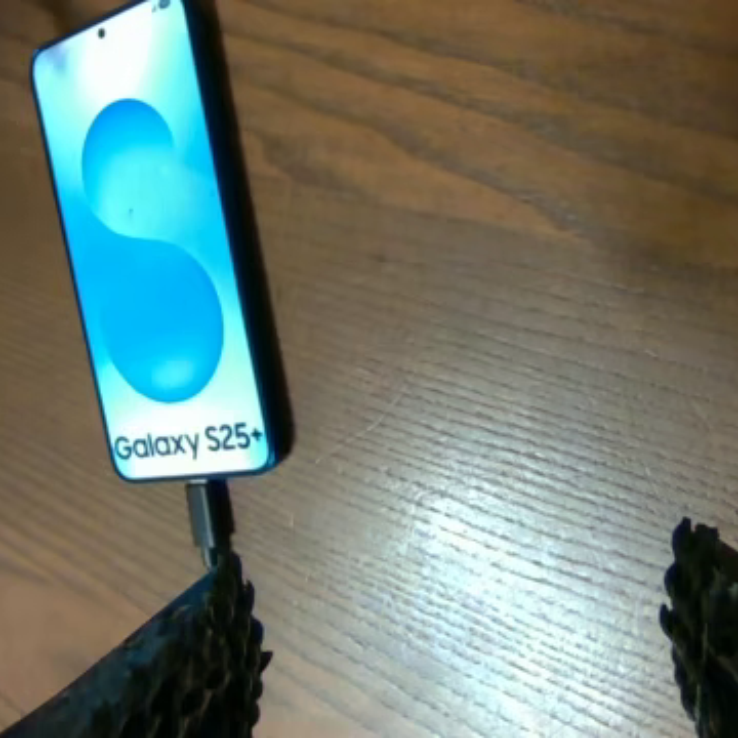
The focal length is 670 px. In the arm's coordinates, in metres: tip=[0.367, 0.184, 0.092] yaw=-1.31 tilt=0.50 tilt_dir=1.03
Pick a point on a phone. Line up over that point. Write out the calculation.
Phone: pixel (130, 78)
Where the gripper would land: (566, 464)
Offset right in the picture ~ -0.139 m
Offset up in the picture ~ 0.116 m
Picture right, in the arm's axes = (cos(yaw), sin(yaw)) = (cos(-1.31), sin(-1.31)) = (0.258, -0.966)
Picture up, in the arm's axes = (-sin(yaw), cos(yaw)) = (0.966, 0.258)
Move = offset right * picture right + offset up * picture up = -0.139 * (0.258, -0.966) + 0.116 * (0.966, 0.258) = (0.076, 0.164) m
Target = tip + move = (0.367, 0.184) + (0.076, 0.164) = (0.443, 0.348) m
Length of the move = sqrt(0.076**2 + 0.164**2) = 0.181 m
Lined up before moving (within 0.02 m)? 0.181 >= 0.02, so no
